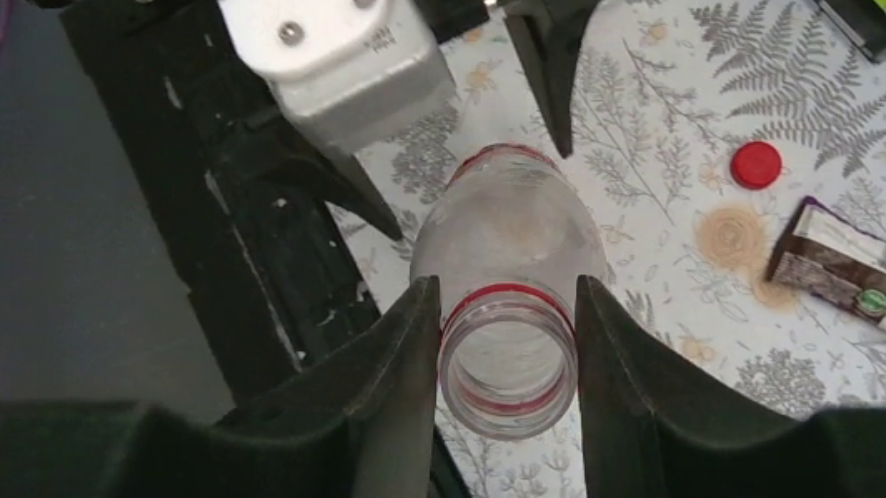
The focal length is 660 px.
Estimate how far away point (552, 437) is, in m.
0.432
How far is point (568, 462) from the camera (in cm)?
42.8
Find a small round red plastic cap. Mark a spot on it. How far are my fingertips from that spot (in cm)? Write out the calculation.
Where the fingertips would meet: pixel (510, 293), depth ≈ 14.9 cm
Small round red plastic cap: pixel (755, 164), depth ≈ 43.1 cm
Forward = object depth - fingertip depth = 43.1 - 14.9 = 28.2 cm
Right of the fingertips ≈ 15.9 cm
Down from the fingertips ≈ -4.9 cm
Total distance = sqrt(forward^2 + right^2 + down^2) = sqrt(28.2^2 + 15.9^2 + (-4.9)^2) = 32.7 cm
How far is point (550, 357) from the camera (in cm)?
14.3
